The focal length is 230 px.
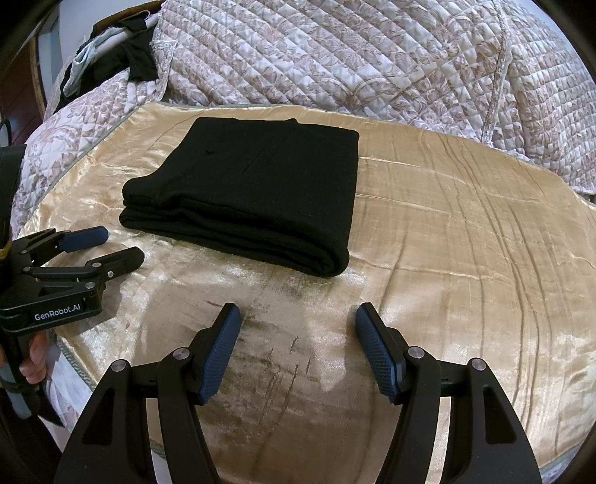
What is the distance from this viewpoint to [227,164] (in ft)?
0.589

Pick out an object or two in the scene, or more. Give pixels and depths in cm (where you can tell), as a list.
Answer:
- pants (257, 194): 14.2 cm
- satin cover (466, 242): 14.5 cm
- dark clothing (138, 63)
- bedspread (373, 56)

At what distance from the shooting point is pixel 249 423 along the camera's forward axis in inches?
3.23

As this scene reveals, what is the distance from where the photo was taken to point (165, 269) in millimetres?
142

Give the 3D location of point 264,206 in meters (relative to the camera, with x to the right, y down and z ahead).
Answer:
(-0.018, -0.026, 0.131)

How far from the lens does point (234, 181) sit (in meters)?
0.157

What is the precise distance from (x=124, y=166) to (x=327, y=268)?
359 millimetres

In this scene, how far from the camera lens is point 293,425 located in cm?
8.1

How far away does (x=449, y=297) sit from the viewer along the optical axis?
11.6 cm

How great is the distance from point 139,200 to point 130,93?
47.7 centimetres

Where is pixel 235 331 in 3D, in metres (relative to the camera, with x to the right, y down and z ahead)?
(-0.030, 0.040, 0.105)

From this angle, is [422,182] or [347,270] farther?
[422,182]

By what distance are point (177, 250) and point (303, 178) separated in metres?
0.107

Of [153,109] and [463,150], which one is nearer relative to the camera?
[463,150]

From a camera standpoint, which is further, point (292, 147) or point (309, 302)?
point (292, 147)

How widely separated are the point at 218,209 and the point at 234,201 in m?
0.011

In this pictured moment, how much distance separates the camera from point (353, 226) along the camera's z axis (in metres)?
0.162

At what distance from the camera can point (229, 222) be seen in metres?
0.135
